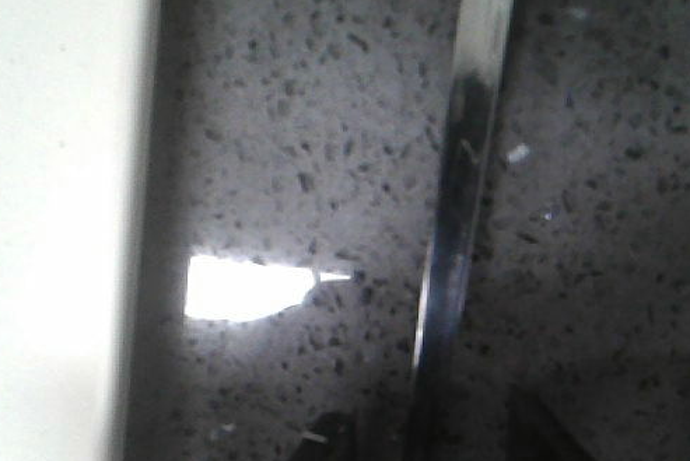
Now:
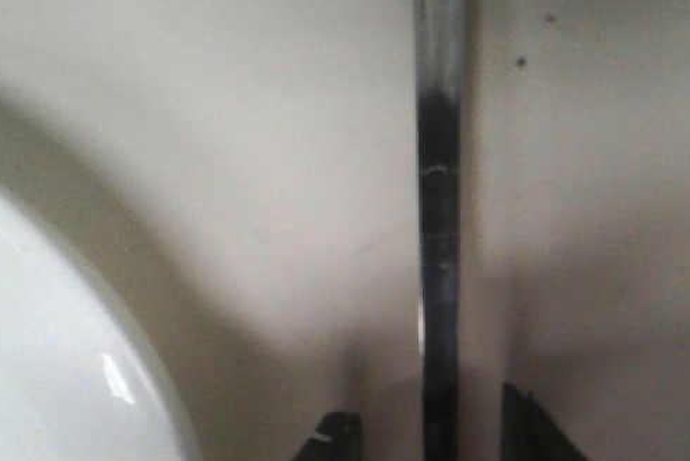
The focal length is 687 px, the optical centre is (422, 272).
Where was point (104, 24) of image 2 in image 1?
out of view
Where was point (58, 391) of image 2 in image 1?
out of view
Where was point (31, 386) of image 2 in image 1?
out of view
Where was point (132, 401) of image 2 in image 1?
out of view
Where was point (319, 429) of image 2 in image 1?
on the gripper
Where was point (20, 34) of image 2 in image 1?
out of view
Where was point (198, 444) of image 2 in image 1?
out of view
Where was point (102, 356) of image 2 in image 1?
out of view
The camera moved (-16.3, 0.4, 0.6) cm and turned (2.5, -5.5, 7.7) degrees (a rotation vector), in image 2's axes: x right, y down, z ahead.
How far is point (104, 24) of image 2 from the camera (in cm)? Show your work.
In image 1: out of view, so can't triangulate
Estimated depth: about 12.1 cm
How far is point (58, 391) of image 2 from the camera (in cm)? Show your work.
In image 1: out of view, so can't triangulate
Estimated depth: about 12.9 cm
